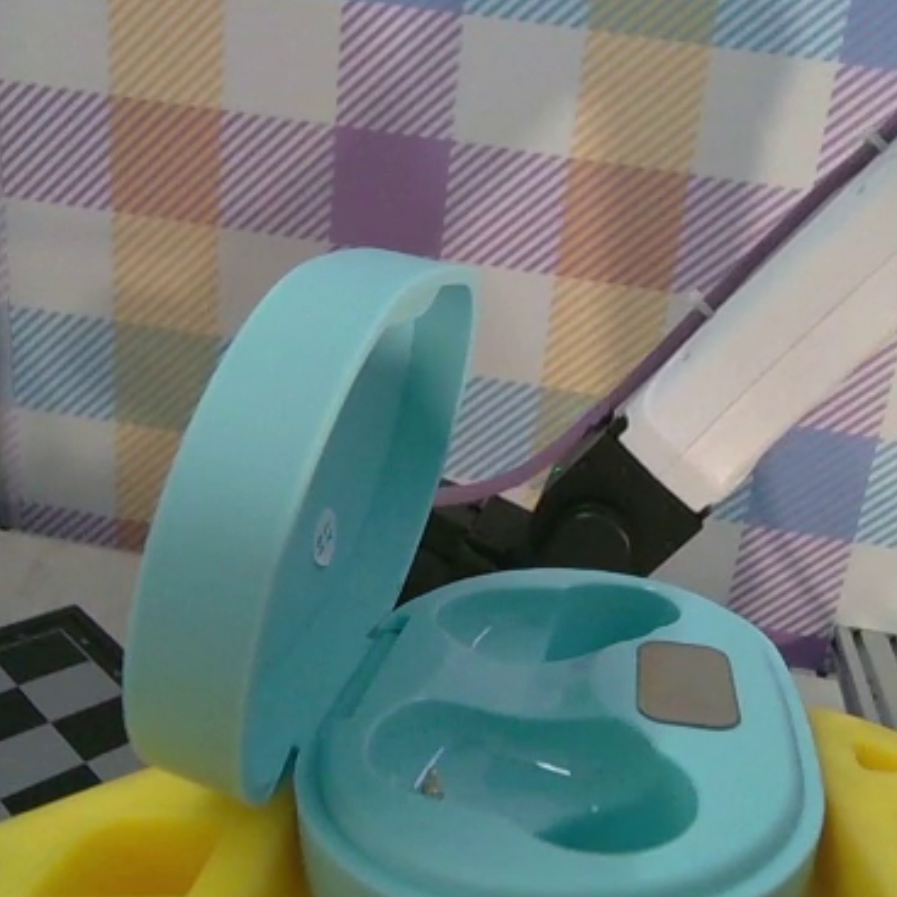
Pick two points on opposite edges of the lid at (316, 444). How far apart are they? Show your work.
Actual size ≈ 4.0 cm
Edge pixels: (196, 777), (386, 253)
Size in pixels = √((386 − 196)² + (777 − 253)²) = 557 px
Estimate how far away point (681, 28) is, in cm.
66.4
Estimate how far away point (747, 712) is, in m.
0.079
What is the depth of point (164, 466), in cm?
80.8
